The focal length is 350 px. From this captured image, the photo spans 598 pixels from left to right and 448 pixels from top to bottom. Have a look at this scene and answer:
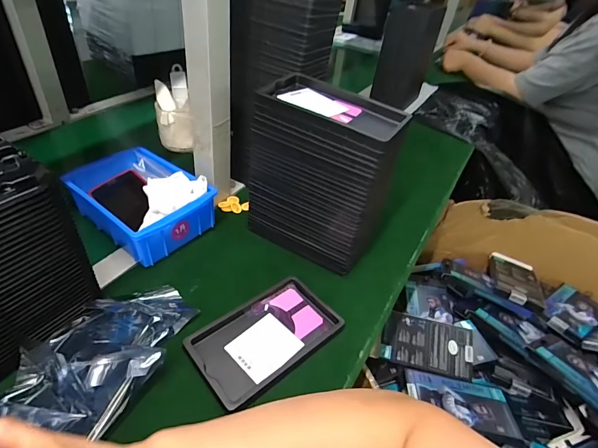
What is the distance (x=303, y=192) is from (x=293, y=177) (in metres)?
0.023

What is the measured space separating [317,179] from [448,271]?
53.4 centimetres

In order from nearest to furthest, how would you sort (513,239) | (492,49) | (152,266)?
1. (152,266)
2. (513,239)
3. (492,49)

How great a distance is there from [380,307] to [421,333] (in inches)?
11.97

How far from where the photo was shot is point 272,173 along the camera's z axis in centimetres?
44.4

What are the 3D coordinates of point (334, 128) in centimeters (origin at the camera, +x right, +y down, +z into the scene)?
(3.6, -10.0, 37.2)

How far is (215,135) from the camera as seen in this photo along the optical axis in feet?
1.592

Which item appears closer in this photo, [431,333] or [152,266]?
[152,266]

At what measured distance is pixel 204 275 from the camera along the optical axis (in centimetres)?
45.4

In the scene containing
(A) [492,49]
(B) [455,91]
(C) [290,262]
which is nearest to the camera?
(C) [290,262]

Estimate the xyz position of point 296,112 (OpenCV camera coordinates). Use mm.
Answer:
(-4, -121, 382)

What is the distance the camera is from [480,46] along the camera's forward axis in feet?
4.916

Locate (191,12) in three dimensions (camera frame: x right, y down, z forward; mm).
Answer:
(-124, -244, 394)

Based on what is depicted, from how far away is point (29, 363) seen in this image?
1.007 feet

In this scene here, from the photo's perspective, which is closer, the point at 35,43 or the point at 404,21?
the point at 35,43

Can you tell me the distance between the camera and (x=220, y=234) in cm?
51.4

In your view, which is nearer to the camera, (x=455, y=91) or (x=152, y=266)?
(x=152, y=266)

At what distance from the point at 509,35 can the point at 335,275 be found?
6.576ft

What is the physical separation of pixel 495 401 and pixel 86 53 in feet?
4.529

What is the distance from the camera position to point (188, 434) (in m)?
0.248

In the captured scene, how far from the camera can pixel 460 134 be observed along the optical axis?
0.890 metres

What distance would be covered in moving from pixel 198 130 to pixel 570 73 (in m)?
1.128

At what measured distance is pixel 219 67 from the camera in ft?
1.433
